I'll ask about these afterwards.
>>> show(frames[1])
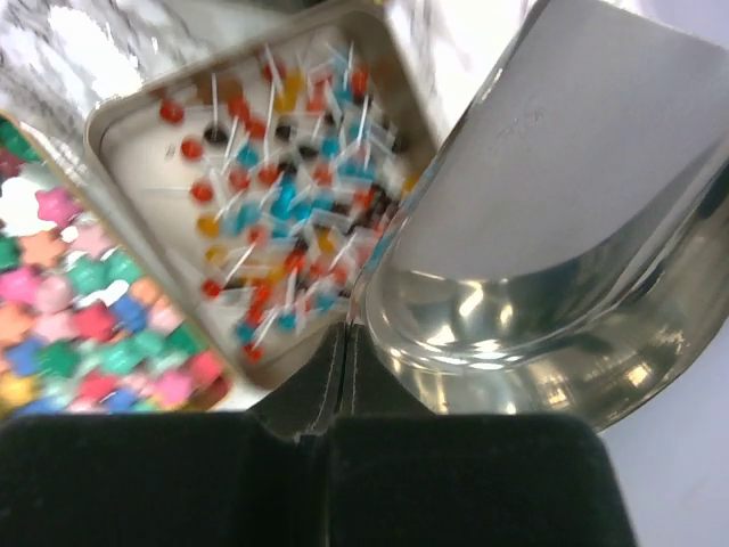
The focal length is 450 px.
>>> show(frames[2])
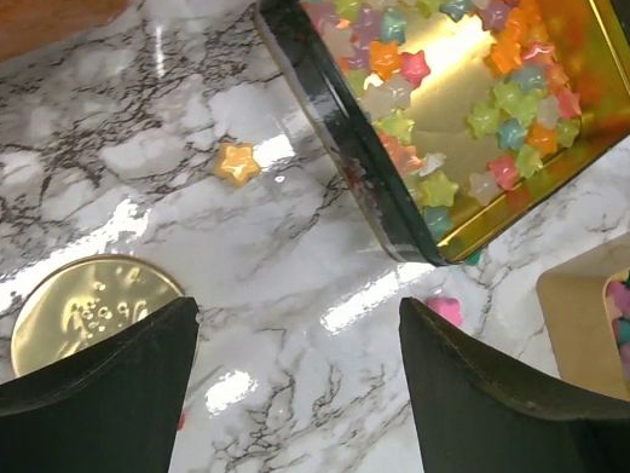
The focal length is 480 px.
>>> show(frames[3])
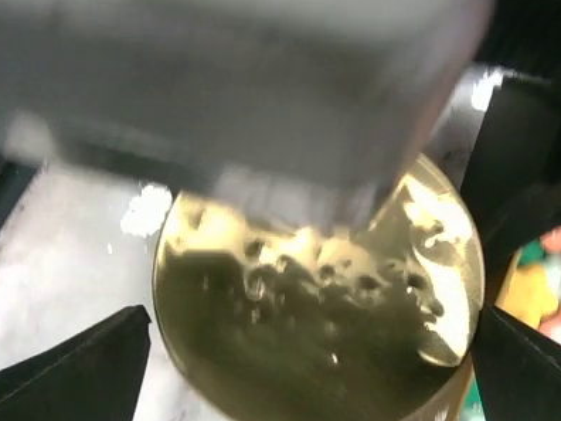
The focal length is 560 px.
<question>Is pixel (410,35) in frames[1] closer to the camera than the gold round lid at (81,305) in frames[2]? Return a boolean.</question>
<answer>False</answer>
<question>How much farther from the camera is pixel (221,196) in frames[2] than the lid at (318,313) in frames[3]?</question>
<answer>11.7 cm.</answer>
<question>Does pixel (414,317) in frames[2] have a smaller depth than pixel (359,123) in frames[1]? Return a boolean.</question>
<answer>True</answer>
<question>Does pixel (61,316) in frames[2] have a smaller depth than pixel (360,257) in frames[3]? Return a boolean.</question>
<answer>False</answer>
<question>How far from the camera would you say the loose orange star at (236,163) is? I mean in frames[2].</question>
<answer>Roughly 23.8 cm.</answer>
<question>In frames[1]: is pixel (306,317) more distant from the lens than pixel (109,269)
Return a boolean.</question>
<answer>True</answer>
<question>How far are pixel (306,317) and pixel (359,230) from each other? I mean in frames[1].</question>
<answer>Roughly 7.3 cm.</answer>
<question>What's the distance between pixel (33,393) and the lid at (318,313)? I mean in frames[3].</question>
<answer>Roughly 6.5 cm.</answer>
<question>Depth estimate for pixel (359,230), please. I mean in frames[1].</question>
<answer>Roughly 32.5 cm.</answer>
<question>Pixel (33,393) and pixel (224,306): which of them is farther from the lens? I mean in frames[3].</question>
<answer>Pixel (224,306).</answer>
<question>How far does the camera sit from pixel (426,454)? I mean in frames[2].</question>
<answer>Roughly 11.2 cm.</answer>
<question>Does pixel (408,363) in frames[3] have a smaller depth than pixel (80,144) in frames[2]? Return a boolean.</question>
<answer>True</answer>
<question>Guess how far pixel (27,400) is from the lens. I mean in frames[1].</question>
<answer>Roughly 25.7 cm.</answer>
